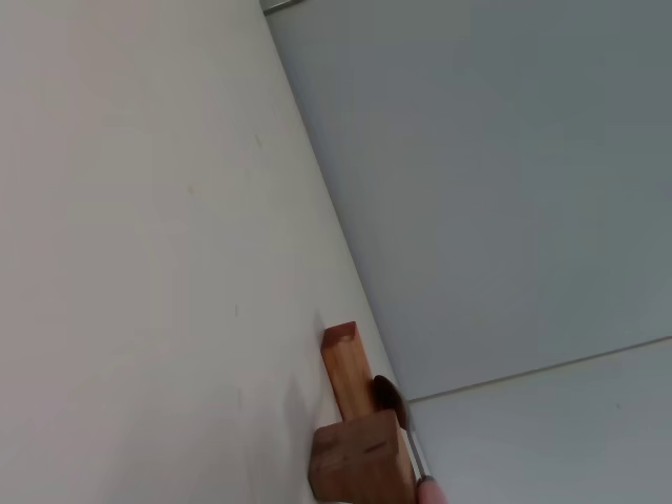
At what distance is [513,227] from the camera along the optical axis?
0.560 meters

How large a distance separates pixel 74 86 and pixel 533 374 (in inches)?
23.82

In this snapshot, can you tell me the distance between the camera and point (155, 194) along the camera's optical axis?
152mm

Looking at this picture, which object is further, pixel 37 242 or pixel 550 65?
pixel 550 65

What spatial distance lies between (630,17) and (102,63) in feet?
1.442

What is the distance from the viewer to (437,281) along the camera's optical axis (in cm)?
59.1

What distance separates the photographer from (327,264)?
412 millimetres

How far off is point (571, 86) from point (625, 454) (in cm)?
44.3

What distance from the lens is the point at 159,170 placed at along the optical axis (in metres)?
0.159

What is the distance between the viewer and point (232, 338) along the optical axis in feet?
0.577

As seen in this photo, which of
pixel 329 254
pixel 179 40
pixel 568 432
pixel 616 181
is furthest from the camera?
pixel 568 432

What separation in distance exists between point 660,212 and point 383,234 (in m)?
0.236

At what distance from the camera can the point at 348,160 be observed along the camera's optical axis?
20.74 inches

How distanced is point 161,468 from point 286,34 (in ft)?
1.348

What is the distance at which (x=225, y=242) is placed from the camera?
0.648 feet

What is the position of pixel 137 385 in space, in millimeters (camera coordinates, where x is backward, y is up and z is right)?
(-115, -24, -34)

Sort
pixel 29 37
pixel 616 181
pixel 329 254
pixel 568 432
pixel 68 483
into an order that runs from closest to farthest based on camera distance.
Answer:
pixel 68 483 < pixel 29 37 < pixel 329 254 < pixel 616 181 < pixel 568 432

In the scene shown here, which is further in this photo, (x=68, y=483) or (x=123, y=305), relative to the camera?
(x=123, y=305)

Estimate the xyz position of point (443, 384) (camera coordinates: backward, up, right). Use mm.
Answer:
(-660, -134, 118)

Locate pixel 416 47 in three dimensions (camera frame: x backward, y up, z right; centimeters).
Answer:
(-47.8, 15.4, 6.5)

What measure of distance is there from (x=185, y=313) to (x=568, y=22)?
423 millimetres

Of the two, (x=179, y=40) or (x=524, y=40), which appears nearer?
(x=179, y=40)

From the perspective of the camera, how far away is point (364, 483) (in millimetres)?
201
